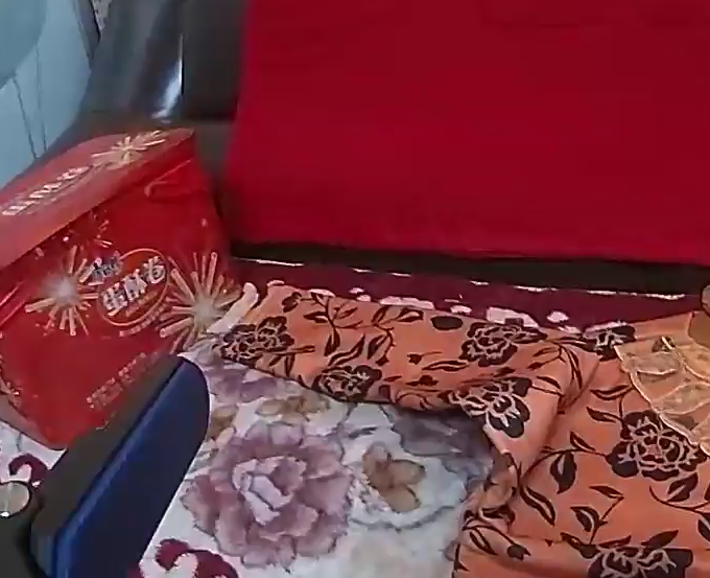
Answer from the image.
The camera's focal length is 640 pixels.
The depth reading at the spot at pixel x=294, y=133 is 65.5 cm.
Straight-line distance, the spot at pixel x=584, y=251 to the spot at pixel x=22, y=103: 122.6 cm.
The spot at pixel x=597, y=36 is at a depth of 44.1 cm.
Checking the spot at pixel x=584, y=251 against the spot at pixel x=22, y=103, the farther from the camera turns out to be the spot at pixel x=22, y=103.
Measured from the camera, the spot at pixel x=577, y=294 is 46.0 cm away.
